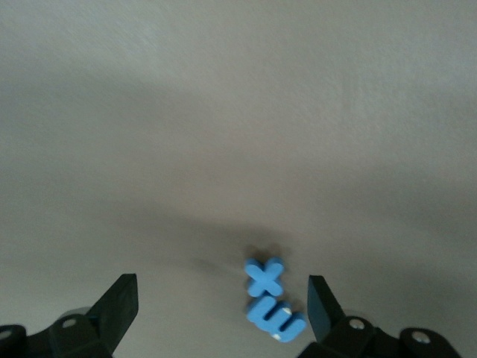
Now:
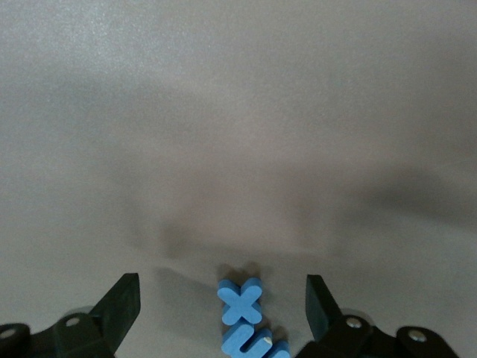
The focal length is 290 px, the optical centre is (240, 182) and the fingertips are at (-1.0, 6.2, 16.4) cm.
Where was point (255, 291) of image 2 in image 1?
[277, 268]
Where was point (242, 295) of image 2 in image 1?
[266, 271]
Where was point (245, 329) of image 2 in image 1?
[268, 300]
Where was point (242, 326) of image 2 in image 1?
[265, 298]
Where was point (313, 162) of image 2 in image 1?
[328, 158]
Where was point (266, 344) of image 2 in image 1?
[286, 314]
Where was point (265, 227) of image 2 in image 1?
[286, 214]
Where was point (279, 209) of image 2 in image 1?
[297, 199]
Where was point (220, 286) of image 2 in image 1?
[247, 263]
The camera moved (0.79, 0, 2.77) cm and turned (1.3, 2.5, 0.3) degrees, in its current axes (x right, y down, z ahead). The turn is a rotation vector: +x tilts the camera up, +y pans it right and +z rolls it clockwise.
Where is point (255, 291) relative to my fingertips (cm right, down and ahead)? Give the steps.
Same point in image 1: (277, 268)
Lens distortion: small
Without the rotation = (277, 268) rotated by (-1.3, -2.5, -0.3) degrees = (265, 275)
Disparity in y = 275 − 291 = -16 px
Pixels from centre = 275 − 182 = 93 px
Depth = (focal length × move down − pixels from centre × move ahead) / disparity = (290 × 0 − 93 × 2.77) / (-16) = (0 − 257.61) / (-16) = -257.61 / (-16) = 16.1 cm
Right of the camera = (x − centre x) × depth / focal length = (255 − 240) × 16.1 / 290 = 0.8 cm
Down from the camera = (y − centre y) × depth / focal length = (291 − 182) × 16.1 / 290 = 6.1 cm
Offset = (right, down, depth) − fingertips = (0.8, 6.1, 16.1) − (-1.0, 6.2, 16.4) = (1.8, -0.1, -0.3) cm
Between the fingers? yes
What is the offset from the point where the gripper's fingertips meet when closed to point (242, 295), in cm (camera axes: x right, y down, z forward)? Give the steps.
Same point in image 1: (266, 271)
Lens distortion: small
Without the rotation = (266, 271) rotated by (-1.3, -2.5, -0.3) degrees = (254, 278)
Disparity in y = 278 − 295 = -17 px
Pixels from centre = 278 − 182 = 96 px
Depth = (focal length × move down − pixels from centre × move ahead) / disparity = (290 × 0 − 96 × 2.77) / (-17) = (0 − 265.92) / (-17) = -265.92 / (-17) = 15.6 cm
Right of the camera = (x − centre x) × depth / focal length = (242 − 240) × 15.6 / 290 = 0.1 cm
Down from the camera = (y − centre y) × depth / focal length = (295 − 182) × 15.6 / 290 = 6.1 cm
Offset = (right, down, depth) − fingertips = (0.1, 6.1, 15.6) − (-1.0, 6.2, 16.4) = (1.1, -0.1, -0.8) cm
Between the fingers? yes
